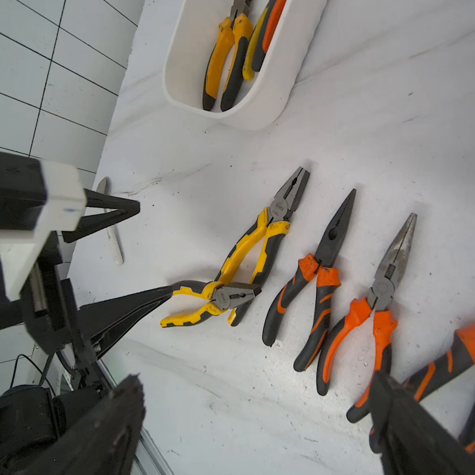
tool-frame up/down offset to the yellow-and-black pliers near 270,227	3 cm down
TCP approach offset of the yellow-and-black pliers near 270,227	19 cm
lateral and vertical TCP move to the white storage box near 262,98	0 cm to the right, then 8 cm up
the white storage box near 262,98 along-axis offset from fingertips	23 cm
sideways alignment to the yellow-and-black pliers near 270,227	1 cm to the right
